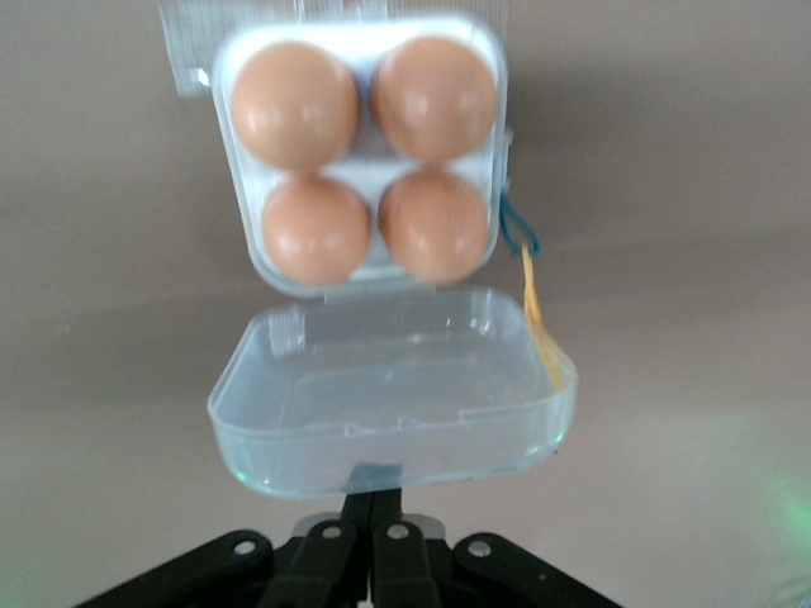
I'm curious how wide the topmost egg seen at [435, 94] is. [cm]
4.3 centimeters.

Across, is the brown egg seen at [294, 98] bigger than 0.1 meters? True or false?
False.

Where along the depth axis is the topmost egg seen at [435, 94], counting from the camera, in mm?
165 millimeters.

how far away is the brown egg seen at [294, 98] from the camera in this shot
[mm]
159 millimeters.

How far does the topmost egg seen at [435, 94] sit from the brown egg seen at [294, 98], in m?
0.047 meters.

